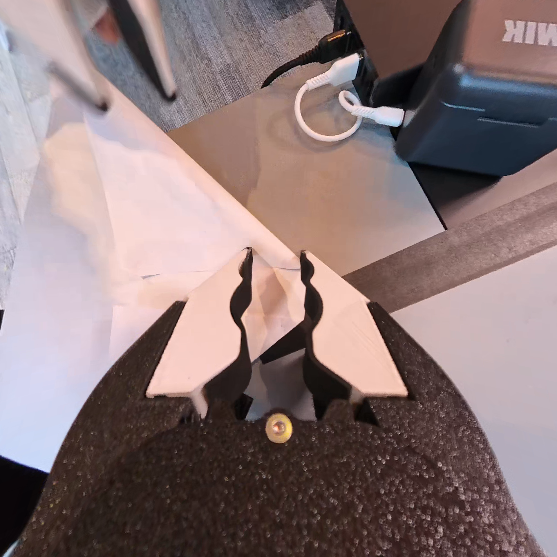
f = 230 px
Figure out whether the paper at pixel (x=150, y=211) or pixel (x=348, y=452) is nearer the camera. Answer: pixel (x=348, y=452)
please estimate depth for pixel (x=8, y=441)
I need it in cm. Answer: 15.7cm
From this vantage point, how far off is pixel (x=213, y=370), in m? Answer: 0.068m
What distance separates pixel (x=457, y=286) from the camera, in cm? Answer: 14.4cm
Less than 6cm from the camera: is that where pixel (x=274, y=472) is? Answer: yes
